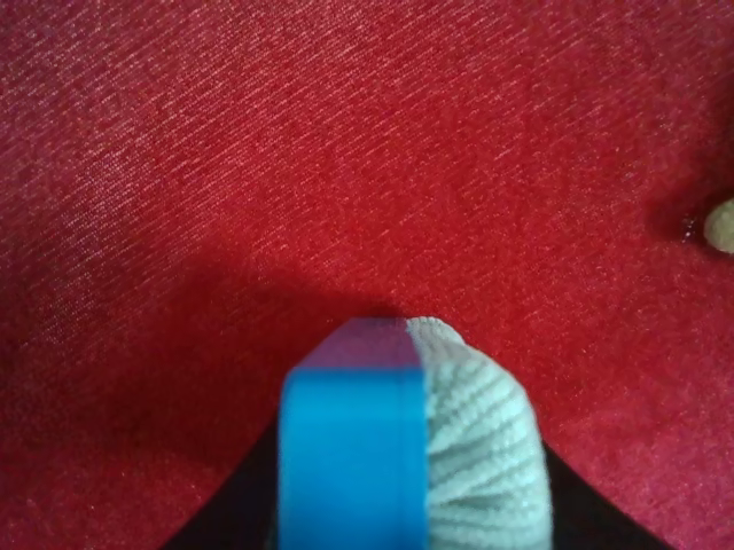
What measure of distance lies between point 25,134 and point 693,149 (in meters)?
0.160

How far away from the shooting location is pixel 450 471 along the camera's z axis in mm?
77

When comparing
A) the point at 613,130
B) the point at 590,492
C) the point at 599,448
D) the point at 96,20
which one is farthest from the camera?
the point at 599,448

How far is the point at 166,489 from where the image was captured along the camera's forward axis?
0.186 meters

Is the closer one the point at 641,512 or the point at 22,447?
the point at 22,447

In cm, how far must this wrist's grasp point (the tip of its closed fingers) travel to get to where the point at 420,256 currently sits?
6.7

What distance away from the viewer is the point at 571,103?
17.2 cm

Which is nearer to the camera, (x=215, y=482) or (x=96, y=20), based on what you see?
(x=96, y=20)

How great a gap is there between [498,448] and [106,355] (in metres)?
0.125

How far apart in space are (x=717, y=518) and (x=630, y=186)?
109 mm

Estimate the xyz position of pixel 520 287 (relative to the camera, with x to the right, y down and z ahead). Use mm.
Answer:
(39, 3, 184)

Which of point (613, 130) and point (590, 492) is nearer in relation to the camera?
point (590, 492)

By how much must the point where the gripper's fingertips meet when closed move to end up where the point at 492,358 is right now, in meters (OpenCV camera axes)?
(0.029, -0.006, 0.067)

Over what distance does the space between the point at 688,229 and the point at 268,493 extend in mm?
144

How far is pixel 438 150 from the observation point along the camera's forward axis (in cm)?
17.1

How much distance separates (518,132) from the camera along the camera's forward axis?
17.2 centimetres

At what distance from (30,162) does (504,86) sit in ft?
0.363

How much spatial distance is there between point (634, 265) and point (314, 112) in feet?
0.304

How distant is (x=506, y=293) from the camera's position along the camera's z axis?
184 mm

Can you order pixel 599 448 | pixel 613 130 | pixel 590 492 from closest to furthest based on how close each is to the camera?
pixel 590 492
pixel 613 130
pixel 599 448

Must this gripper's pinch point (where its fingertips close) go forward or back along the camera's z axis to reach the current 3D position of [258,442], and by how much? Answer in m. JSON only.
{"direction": "back", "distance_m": 0.021}

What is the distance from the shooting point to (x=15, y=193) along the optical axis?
0.161 metres

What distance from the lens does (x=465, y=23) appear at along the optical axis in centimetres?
16.3

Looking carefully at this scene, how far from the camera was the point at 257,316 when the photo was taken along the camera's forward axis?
0.176 metres

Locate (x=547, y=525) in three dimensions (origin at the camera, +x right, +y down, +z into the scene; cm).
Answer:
(1.9, 2.7, 7.6)

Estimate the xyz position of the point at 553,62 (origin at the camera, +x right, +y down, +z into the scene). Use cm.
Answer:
(4.4, -5.1, 16.8)

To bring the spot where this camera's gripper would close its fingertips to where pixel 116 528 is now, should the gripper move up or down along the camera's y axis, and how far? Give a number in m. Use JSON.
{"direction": "down", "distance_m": 0.039}
